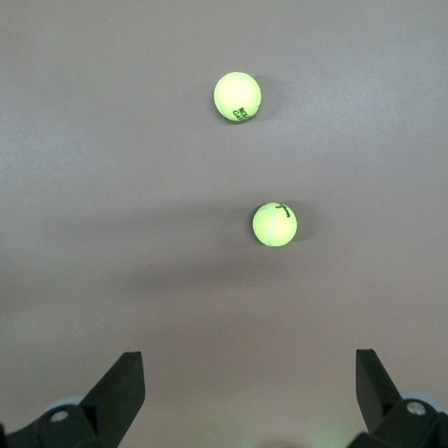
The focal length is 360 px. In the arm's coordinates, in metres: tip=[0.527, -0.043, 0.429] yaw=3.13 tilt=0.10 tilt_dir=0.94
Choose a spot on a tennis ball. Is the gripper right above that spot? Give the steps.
Tennis ball: pixel (274, 219)
Where the gripper would land: (278, 217)
Offset right in the image ≈ -0.005 m
Offset up in the image ≈ -0.004 m
Image right, in the arm's axes = (cos(yaw), sin(yaw)) = (cos(3.13), sin(3.13)) = (-1.000, 0.012)
Image up, in the arm's axes = (-sin(yaw), cos(yaw)) = (-0.012, -1.000)
Move = offset right × image right + offset up × image up = -0.005 × (-1.000, 0.012) + (-0.004) × (-0.012, -1.000) = (0.005, 0.004) m
Goal = tip + move = (0.527, -0.043) + (0.005, 0.004) = (0.532, -0.039) m
Length of the move = √(0.005² + 0.004²) = 0.006 m
Lined up (within 0.02 m)? 0.006 < 0.02, so yes
